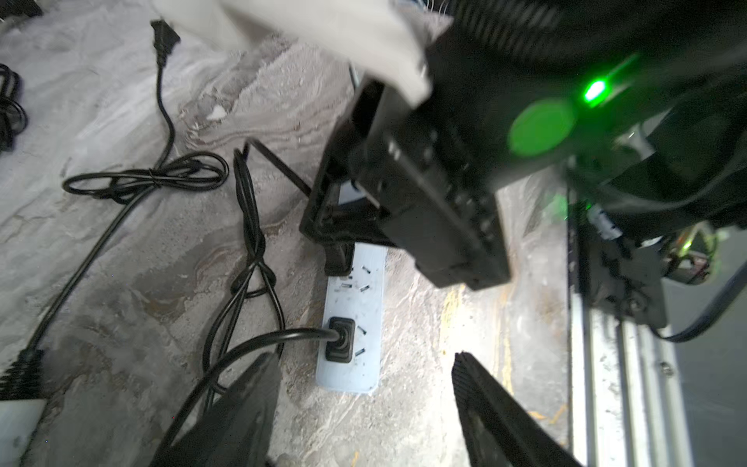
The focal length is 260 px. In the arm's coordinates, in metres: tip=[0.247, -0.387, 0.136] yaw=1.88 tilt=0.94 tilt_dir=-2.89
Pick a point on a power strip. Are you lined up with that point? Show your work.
Power strip: pixel (352, 376)
Going straight down, the gripper lands at: (357, 364)
Error right in the image ~ -0.003 m
Error up in the image ~ -0.007 m
Image right, in the arm's axes = (cos(yaw), sin(yaw)) = (cos(1.88), sin(1.88)) = (-0.304, 0.953)
Image up, in the arm's axes = (-sin(yaw), cos(yaw)) = (-0.953, -0.304)
Move = error right * image right + error up * image up = -0.003 * (-0.304, 0.953) + (-0.007) * (-0.953, -0.304) = (0.008, -0.001) m
Target = tip + move = (0.247, -0.387) + (0.008, -0.001) = (0.255, -0.388) m
Length of the move = sqrt(0.008**2 + (-0.001)**2) = 0.008 m
Lined up (within 0.02 m)? 0.008 < 0.02, so yes
